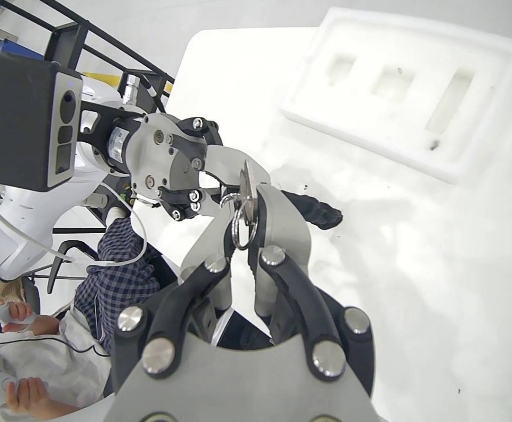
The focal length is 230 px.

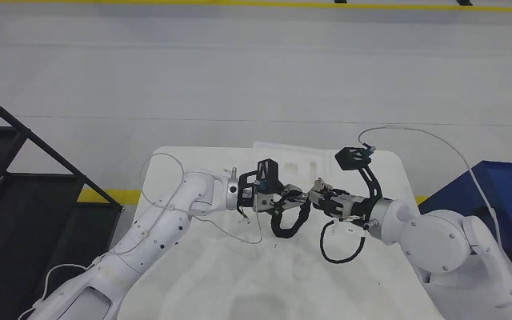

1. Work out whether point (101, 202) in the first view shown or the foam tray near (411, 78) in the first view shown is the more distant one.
Point (101, 202) in the first view shown.
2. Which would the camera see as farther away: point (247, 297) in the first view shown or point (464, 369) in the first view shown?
Point (247, 297) in the first view shown.
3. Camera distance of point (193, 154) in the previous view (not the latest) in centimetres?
Roughly 16.3 cm.
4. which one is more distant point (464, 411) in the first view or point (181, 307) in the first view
Point (464, 411) in the first view.
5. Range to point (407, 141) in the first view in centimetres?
Roughly 32.1 cm.
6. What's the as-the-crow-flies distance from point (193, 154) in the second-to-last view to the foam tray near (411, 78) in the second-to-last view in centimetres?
Roughly 36.3 cm.
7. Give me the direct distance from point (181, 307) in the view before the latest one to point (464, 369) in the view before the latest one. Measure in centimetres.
Roughly 44.4 cm.
